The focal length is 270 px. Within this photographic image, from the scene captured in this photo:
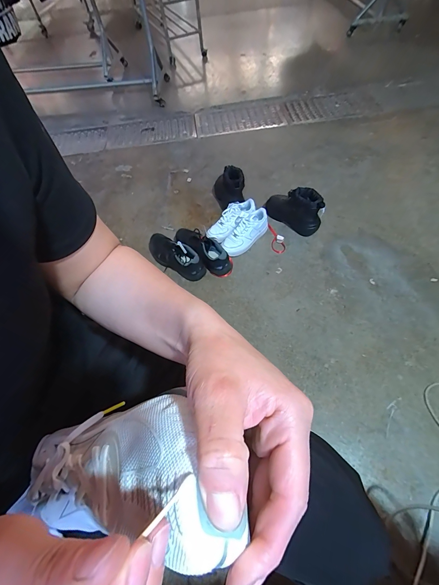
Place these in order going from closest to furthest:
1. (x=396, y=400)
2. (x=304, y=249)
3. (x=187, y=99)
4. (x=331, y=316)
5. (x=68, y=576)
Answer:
(x=68, y=576)
(x=396, y=400)
(x=331, y=316)
(x=304, y=249)
(x=187, y=99)

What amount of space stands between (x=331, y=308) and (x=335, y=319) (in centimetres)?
4.9

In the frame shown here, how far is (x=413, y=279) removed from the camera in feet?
3.559

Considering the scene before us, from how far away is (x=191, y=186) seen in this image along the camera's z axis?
148.6 cm

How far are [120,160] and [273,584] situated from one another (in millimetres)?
1918

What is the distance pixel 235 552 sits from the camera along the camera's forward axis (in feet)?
0.433

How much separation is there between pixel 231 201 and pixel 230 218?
4.01 inches

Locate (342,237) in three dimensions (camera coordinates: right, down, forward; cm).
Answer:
(54.2, -24.4, 121.2)

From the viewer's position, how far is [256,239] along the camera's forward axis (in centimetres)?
121.8

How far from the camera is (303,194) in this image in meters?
1.128

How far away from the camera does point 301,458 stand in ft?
0.478

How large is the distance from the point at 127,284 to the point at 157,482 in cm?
17.8

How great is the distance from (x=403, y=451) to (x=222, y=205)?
1.189 m

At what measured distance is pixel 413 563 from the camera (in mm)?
650

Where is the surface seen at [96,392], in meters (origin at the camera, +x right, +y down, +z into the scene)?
(-0.153, 0.124, 0.341)

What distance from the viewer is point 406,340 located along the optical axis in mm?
951

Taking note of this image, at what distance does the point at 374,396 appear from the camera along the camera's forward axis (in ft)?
2.843

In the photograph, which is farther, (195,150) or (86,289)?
(195,150)

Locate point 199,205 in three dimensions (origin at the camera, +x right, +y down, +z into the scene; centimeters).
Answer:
(-9.8, -43.1, 136.6)

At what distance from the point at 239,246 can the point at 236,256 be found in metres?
0.044

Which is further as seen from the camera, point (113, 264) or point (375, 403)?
point (375, 403)

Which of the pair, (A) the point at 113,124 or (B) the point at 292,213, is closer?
(B) the point at 292,213

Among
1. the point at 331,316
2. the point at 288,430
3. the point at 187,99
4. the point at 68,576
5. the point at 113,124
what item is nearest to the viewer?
the point at 68,576
